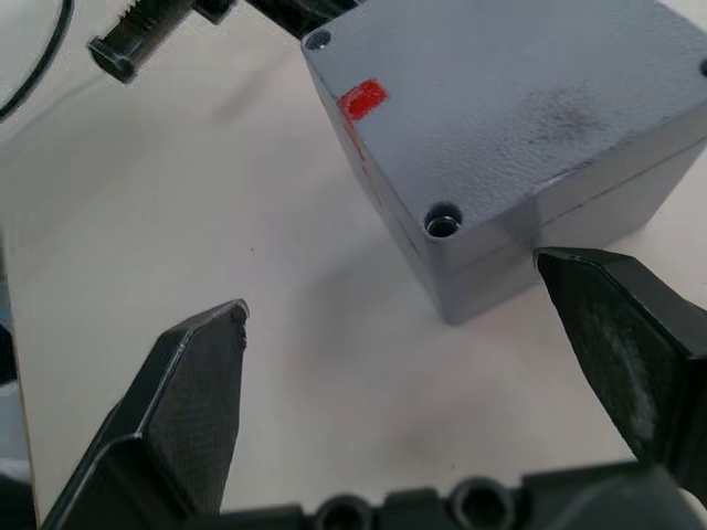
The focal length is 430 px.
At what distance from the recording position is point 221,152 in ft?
0.55

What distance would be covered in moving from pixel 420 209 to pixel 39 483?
0.14 m

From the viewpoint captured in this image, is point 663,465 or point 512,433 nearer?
point 663,465

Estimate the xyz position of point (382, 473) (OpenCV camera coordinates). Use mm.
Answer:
(7, 54, 109)

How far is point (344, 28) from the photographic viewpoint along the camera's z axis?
108 millimetres

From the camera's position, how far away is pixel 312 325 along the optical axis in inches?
5.16

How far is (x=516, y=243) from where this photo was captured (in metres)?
0.09

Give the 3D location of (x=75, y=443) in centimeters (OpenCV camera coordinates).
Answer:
(-8.3, 5.4, 12.7)

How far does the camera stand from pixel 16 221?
0.17 metres

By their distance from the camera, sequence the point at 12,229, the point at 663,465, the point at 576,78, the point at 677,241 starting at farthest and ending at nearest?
the point at 12,229, the point at 677,241, the point at 576,78, the point at 663,465

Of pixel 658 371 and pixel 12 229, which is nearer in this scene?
pixel 658 371

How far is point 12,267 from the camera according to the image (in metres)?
0.16

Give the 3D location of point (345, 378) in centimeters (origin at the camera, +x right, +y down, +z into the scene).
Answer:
(-0.3, 3.3, 12.2)

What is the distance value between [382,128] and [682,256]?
92 mm

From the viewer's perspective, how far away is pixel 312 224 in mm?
147

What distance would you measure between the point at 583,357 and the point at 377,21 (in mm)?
91

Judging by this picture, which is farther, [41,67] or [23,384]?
[41,67]

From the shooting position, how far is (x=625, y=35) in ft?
0.29

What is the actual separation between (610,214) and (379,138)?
61 millimetres

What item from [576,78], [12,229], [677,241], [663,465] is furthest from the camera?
[12,229]

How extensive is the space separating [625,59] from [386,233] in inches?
3.06

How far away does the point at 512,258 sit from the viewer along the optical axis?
3.97 inches

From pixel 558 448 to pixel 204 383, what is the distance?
0.08 metres
